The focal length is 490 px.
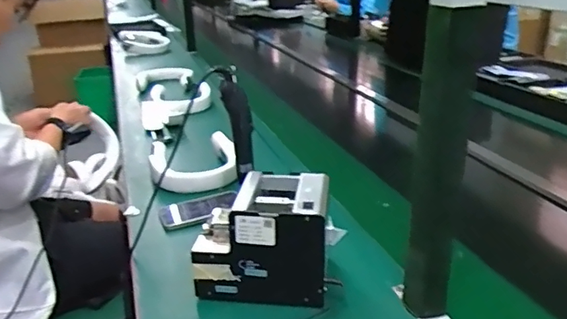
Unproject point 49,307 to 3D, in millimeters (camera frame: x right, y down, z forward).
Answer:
(-460, 290, 957)

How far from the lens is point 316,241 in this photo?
0.63 m

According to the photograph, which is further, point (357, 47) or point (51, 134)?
point (357, 47)

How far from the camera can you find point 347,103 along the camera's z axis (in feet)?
7.43

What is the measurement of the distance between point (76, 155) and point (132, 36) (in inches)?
32.86

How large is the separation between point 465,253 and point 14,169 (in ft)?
2.60

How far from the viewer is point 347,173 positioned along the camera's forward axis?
1196mm

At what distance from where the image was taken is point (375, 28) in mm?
2493

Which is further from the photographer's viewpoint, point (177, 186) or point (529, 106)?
point (529, 106)

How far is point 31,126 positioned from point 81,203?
12.41 inches

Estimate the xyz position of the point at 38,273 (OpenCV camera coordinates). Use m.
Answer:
(-0.477, 0.222, 0.950)

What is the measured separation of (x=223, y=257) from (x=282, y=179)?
0.485 ft

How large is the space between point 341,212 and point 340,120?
52.82 inches

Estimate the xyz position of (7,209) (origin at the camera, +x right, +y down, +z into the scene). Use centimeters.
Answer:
(-52.0, 9.4, 92.0)

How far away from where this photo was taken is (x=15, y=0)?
3.083ft

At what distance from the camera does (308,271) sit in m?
0.65

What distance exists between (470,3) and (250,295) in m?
0.46

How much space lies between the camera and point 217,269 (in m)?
0.66

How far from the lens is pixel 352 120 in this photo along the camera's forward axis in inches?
90.84

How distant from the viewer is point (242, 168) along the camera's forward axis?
2.751 ft

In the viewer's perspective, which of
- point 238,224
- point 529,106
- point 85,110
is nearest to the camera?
point 238,224

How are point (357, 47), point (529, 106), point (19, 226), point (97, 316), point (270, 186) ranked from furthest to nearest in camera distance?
point (357, 47)
point (529, 106)
point (97, 316)
point (19, 226)
point (270, 186)

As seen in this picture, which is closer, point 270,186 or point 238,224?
point 238,224
